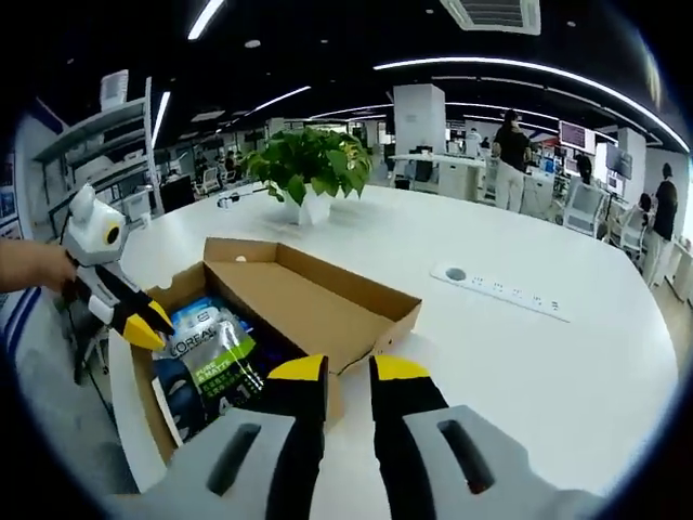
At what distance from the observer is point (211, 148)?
5114 millimetres

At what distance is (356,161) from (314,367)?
58.8 centimetres

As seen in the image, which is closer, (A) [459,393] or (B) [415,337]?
(A) [459,393]

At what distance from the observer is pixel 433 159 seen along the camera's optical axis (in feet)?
9.237

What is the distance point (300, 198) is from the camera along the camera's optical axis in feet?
1.729

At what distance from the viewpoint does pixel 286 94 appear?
4.418 metres

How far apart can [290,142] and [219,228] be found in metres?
0.441

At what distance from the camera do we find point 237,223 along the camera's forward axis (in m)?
0.751

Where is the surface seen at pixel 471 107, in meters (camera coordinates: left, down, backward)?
(-3.408, -4.085, -4.616)

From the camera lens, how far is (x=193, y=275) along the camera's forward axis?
30.1 centimetres

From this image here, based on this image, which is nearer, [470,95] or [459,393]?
[459,393]

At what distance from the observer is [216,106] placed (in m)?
4.046

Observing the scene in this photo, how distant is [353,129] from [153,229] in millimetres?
5770

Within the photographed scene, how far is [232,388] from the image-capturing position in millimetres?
150

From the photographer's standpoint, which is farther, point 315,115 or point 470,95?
point 315,115

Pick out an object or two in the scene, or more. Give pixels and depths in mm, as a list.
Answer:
- pouch (221, 356): 178 mm
- potted green plant (310, 163): 545 mm
- flat power strip (504, 293): 328 mm
- box (330, 304): 302 mm

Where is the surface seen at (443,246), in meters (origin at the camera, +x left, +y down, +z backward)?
(-0.220, -0.022, -0.493)

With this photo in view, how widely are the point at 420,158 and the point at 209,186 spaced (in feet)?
14.478
